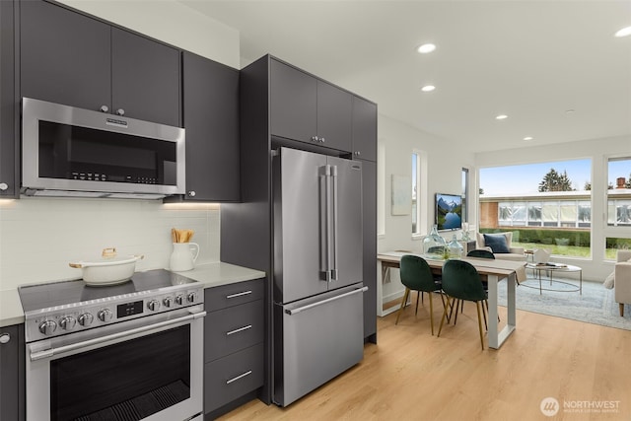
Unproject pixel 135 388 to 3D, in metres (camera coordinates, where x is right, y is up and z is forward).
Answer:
(-0.96, -0.95, 1.76)

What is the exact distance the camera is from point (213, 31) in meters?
2.63

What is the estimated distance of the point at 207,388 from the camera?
202cm

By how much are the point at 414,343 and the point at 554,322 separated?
197 cm

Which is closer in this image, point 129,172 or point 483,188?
point 129,172

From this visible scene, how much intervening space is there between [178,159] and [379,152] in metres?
3.26

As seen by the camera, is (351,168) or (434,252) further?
(434,252)

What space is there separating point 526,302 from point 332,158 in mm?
4117

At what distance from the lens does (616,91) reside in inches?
152

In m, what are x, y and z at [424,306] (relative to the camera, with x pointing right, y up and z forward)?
(1.54, -1.35, 4.66)

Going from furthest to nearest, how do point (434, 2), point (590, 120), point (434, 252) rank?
point (590, 120)
point (434, 252)
point (434, 2)

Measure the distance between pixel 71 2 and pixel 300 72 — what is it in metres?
1.46

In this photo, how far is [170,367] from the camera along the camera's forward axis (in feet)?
6.17

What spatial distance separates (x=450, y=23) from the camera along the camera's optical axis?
8.33 feet

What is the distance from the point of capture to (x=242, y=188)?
2510 millimetres

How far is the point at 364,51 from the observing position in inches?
119

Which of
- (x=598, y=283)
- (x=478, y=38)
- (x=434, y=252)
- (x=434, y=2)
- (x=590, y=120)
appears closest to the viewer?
(x=434, y=2)

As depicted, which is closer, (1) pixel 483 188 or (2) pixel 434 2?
(2) pixel 434 2

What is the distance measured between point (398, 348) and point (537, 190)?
19.9ft

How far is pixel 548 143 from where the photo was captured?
686cm

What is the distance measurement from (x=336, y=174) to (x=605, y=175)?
21.7ft

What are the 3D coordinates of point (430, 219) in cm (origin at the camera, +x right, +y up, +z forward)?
(207, -16, 593)

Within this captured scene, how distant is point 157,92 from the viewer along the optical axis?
6.93 ft
